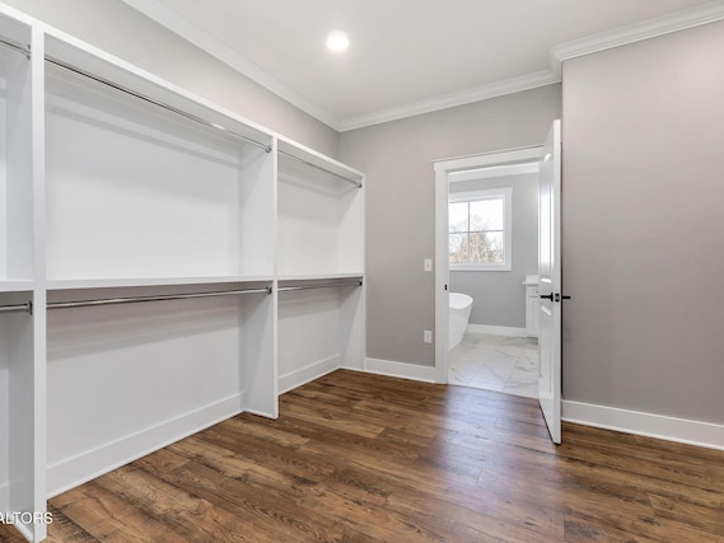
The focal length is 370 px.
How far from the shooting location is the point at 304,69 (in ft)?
9.25

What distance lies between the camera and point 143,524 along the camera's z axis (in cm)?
147

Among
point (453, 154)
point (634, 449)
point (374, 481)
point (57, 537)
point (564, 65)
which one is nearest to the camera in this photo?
point (57, 537)

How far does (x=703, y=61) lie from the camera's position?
231cm

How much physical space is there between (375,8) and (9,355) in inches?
99.0

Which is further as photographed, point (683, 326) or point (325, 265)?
point (325, 265)

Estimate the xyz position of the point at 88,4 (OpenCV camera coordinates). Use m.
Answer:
(-1.35, -1.31, 1.77)

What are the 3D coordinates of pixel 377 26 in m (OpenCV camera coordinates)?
(0.09, -1.52, 2.32)

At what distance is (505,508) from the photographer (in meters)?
1.65

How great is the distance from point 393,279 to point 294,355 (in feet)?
3.87

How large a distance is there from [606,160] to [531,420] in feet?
5.93

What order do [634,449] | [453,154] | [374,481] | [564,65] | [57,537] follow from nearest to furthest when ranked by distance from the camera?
1. [57,537]
2. [374,481]
3. [634,449]
4. [564,65]
5. [453,154]

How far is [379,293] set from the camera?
3.71 meters

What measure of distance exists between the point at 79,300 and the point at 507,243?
5.64 m

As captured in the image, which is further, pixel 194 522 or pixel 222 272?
pixel 222 272

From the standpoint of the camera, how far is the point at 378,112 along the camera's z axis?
3.60 meters

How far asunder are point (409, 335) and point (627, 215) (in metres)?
1.93

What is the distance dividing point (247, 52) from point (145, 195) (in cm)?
129

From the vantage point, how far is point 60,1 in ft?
5.47

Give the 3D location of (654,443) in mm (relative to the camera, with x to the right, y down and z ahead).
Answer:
(1759, 1036, 2339)

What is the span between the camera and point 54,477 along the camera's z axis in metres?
1.63

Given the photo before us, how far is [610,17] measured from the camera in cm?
232

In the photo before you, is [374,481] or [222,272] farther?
[222,272]
